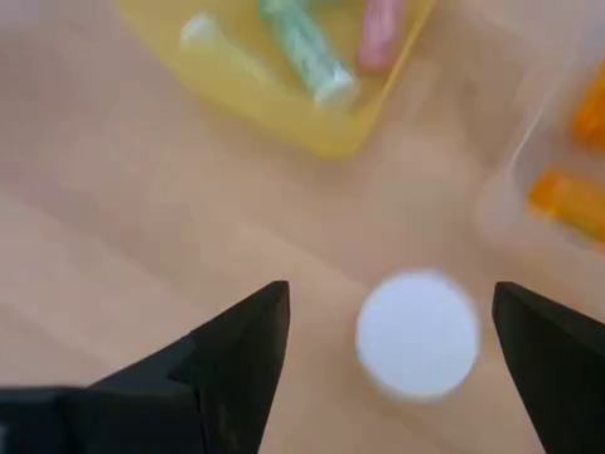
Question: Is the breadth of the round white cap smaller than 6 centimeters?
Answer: yes

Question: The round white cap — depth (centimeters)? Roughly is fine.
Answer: approx. 15 centimeters

